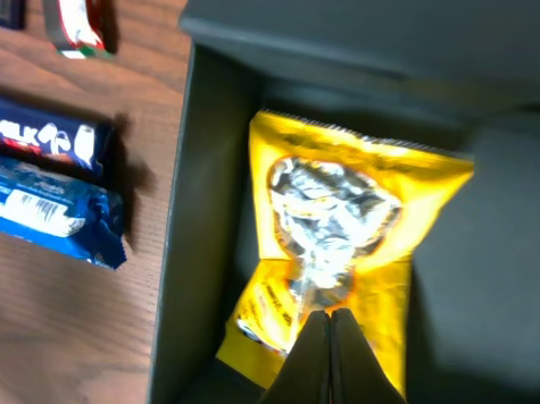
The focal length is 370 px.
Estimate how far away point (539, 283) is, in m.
0.20
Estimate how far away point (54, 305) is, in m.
0.27
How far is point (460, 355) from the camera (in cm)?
21.5
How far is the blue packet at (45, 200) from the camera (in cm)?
21.4
